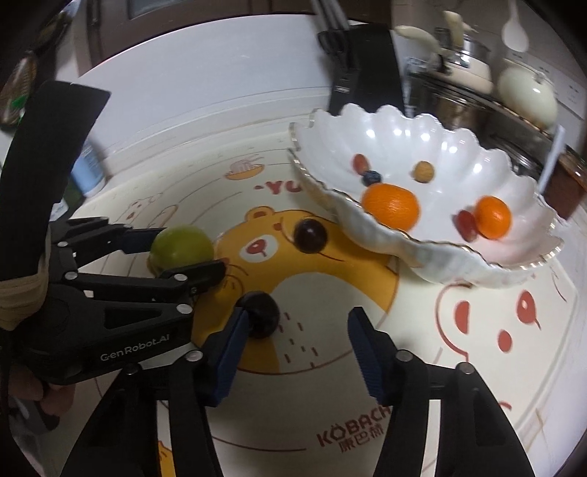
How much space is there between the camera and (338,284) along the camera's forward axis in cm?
16.1

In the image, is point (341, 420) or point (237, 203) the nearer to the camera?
point (341, 420)

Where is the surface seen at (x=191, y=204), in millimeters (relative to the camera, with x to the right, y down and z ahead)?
(-121, -55, 236)

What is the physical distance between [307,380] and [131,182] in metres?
0.40

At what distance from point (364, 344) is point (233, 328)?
57 mm

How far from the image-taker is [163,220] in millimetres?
222

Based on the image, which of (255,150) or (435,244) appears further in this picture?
(255,150)

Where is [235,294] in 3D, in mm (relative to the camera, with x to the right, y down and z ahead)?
(-45, 31, 159)

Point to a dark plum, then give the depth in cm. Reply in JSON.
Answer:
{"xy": [260, 313], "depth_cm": 12.6}

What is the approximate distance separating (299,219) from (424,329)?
0.14m

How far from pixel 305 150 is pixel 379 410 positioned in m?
0.21

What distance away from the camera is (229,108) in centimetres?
37.5

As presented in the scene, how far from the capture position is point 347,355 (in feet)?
0.42

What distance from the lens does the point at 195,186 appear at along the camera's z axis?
261 millimetres

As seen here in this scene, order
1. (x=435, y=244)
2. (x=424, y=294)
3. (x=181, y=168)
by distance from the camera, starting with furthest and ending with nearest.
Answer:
(x=181, y=168) → (x=424, y=294) → (x=435, y=244)

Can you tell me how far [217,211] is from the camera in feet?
0.73

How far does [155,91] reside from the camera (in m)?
0.29

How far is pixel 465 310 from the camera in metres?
0.14

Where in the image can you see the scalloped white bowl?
(514,260)
